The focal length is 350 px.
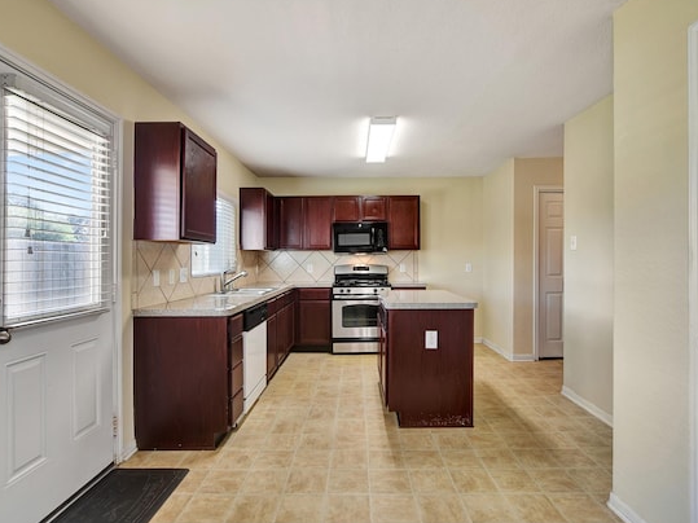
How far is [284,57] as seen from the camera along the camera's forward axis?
2.05 m

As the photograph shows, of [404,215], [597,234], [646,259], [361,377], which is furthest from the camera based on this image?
[404,215]

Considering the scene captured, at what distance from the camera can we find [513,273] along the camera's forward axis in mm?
4182

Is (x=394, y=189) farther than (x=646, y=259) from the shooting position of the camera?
Yes

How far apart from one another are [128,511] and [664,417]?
248 centimetres

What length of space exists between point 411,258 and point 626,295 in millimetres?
3611

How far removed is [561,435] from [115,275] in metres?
3.12

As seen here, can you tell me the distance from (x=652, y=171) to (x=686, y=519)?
55.0 inches

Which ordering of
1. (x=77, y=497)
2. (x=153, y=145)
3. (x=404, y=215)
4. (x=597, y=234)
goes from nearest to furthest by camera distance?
(x=77, y=497) < (x=153, y=145) < (x=597, y=234) < (x=404, y=215)

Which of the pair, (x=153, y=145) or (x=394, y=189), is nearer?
(x=153, y=145)

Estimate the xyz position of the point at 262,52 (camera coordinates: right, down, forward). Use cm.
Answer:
(-50, -121, 201)

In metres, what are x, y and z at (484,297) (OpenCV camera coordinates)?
(2.01, 0.52, 5.09)

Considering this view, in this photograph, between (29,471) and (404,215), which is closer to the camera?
(29,471)

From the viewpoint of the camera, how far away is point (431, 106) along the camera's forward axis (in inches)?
107

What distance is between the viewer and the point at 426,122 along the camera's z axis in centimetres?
304

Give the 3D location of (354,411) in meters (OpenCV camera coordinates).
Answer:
(0.05, 1.22, 2.87)

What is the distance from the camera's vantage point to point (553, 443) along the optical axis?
232cm

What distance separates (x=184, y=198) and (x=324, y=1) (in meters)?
1.42

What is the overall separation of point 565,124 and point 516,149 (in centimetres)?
76

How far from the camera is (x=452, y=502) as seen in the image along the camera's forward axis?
1.77m

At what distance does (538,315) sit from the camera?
4176 millimetres

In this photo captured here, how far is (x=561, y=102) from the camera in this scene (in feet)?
8.60

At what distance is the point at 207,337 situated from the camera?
2.33 m
